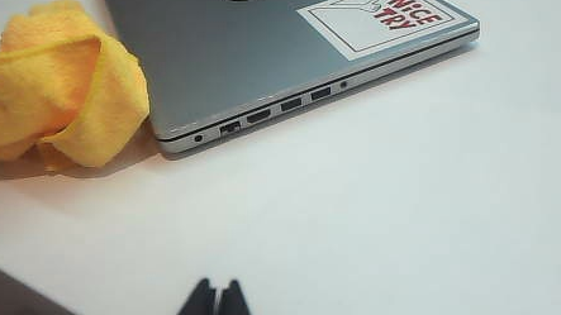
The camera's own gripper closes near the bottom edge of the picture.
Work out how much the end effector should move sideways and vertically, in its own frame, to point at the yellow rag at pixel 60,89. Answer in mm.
left: 119 millimeters, down: 97 millimeters
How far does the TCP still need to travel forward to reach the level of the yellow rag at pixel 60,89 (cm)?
21.7 centimeters
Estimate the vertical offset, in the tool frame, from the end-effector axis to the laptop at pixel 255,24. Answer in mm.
down: 110 millimeters
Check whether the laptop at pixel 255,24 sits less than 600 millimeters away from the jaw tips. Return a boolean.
true
